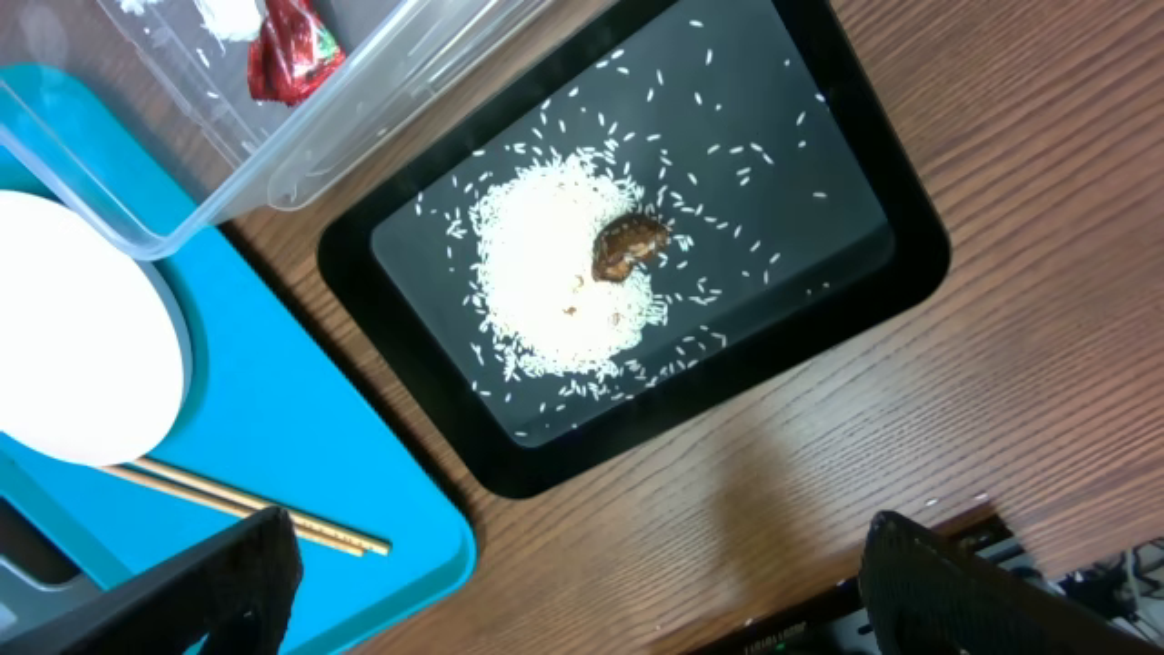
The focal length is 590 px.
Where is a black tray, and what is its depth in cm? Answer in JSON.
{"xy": [862, 262], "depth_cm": 30.5}
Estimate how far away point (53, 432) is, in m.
0.409
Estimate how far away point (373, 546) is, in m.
0.416
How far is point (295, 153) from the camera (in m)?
0.259
